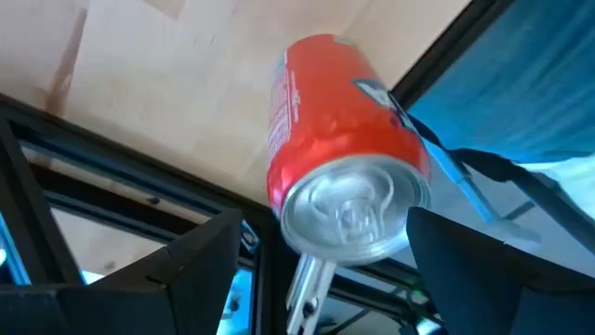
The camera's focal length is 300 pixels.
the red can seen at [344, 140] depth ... 0.103 m
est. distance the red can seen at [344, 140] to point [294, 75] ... 0.059 m
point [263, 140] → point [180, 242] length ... 0.168 m
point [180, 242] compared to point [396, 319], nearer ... Point [180, 242]
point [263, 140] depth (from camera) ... 0.240 m
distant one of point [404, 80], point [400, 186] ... Point [404, 80]
